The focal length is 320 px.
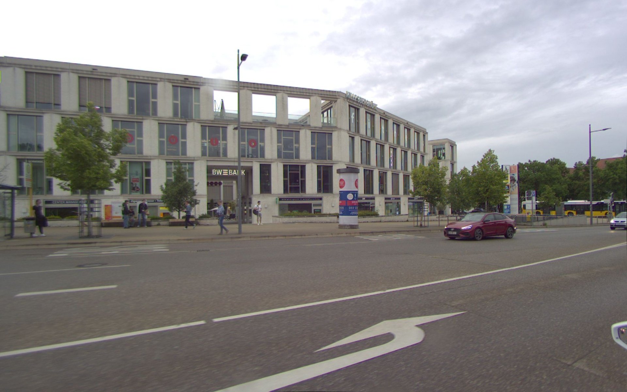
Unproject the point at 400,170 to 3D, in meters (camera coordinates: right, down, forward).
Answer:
(14.08, -4.51, 53.74)

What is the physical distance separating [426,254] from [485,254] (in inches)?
68.9

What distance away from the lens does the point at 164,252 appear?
1175 centimetres

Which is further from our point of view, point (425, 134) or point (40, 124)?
point (425, 134)

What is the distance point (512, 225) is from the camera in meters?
18.3

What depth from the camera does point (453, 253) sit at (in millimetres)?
10187

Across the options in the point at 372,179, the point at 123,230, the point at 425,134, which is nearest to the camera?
the point at 123,230

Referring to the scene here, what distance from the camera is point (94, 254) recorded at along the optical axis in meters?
10.9

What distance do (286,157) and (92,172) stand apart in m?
24.4

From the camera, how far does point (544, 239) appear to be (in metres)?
14.7

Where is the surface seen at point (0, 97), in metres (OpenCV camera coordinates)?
(-28.97, -8.85, 29.52)

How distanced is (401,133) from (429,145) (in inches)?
917

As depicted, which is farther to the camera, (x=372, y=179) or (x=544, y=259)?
(x=372, y=179)

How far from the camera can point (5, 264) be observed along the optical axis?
8.93 m

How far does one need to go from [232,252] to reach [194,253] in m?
1.26

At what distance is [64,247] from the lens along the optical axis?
1268 cm

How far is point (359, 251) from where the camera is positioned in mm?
10910

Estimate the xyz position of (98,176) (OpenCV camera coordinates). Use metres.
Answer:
(-10.15, -0.99, 15.01)

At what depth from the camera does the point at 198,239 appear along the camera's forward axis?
52.0 ft

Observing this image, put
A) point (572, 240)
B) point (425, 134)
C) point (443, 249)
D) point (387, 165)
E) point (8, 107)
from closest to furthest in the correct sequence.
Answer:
point (443, 249)
point (572, 240)
point (8, 107)
point (387, 165)
point (425, 134)

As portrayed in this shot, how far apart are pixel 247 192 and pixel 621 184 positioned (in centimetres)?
8540

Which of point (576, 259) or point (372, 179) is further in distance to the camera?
point (372, 179)

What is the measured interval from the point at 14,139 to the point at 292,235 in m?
30.3
